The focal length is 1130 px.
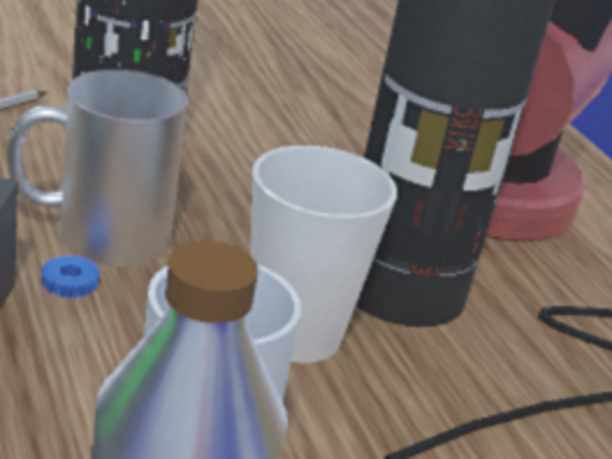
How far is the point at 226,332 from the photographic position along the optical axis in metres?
0.373

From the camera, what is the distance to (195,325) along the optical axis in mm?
370

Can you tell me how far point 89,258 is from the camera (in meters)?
0.733

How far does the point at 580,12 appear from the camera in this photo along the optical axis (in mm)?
780

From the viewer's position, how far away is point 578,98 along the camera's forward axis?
795 millimetres

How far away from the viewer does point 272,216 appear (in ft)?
2.060

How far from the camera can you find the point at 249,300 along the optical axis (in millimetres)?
371

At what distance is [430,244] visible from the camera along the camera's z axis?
70.0cm

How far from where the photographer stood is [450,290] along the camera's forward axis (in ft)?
2.380
